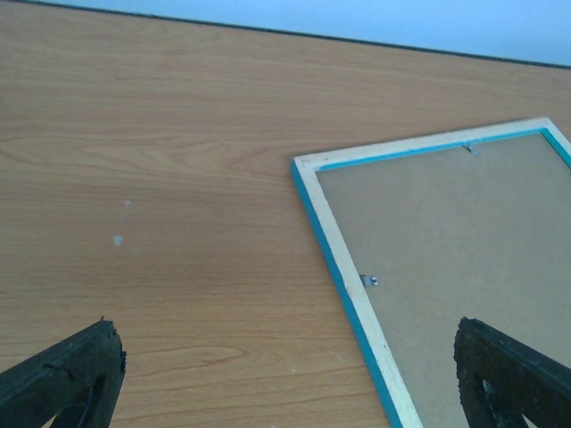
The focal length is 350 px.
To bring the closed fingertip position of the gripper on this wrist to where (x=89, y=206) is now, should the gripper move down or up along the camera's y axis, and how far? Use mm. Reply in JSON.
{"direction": "up", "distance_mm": 42}

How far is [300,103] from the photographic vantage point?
15.11 inches

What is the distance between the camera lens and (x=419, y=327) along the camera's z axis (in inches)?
11.15

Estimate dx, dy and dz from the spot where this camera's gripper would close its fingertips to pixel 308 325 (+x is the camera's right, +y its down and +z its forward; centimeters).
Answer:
(1.8, 5.0, 17.5)

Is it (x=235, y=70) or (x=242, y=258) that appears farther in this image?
(x=235, y=70)

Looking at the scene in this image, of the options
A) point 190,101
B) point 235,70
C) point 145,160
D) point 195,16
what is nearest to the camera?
point 145,160

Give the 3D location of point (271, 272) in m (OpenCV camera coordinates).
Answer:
(-0.009, 0.047, 0.285)

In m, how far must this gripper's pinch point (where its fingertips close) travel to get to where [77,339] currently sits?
0.05

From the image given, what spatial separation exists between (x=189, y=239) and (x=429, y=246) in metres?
0.21

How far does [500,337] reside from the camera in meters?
0.08

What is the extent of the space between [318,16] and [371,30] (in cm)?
8.1

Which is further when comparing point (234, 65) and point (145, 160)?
point (234, 65)

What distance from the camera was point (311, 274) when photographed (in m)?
0.29

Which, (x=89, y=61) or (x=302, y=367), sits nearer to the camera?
(x=302, y=367)

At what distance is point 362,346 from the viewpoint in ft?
0.88

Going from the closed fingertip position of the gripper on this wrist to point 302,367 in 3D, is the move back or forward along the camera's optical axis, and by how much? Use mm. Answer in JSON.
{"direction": "forward", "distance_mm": 159}

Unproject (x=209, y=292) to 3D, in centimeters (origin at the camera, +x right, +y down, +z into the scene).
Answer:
(-5.6, 6.0, 26.9)

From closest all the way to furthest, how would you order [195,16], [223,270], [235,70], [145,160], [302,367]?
[302,367], [223,270], [145,160], [235,70], [195,16]

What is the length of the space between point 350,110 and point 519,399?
36.1 centimetres

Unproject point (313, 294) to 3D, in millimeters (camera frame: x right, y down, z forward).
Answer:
(25, 64, 282)

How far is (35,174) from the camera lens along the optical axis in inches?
11.40

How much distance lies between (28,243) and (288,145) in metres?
0.24

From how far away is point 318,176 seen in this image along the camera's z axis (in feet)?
1.11

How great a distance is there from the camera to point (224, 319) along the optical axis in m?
0.26

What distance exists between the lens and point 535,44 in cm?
51.5

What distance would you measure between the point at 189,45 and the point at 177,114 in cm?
10.8

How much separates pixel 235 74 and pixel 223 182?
5.73 inches
